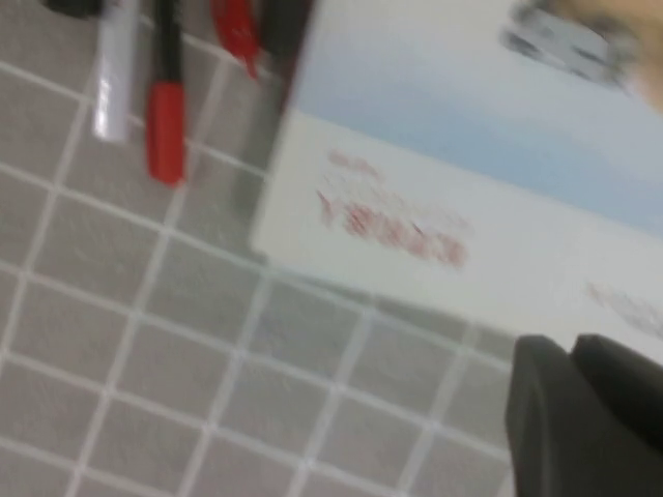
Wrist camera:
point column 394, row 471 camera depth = 30.4 centimetres
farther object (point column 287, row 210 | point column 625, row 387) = point column 287, row 210
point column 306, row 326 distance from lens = 28.9 centimetres
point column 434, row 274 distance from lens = 26.7 centimetres
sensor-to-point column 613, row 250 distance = 27.0 centimetres
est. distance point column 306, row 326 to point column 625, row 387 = 20.4 centimetres
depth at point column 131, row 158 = 27.2 centimetres
